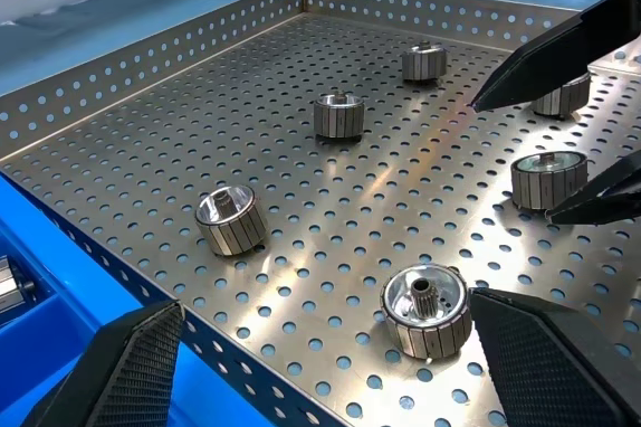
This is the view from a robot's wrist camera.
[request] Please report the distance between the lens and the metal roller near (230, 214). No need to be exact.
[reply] 0.25 metres.
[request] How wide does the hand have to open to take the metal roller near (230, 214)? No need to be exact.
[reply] 0.03 metres.
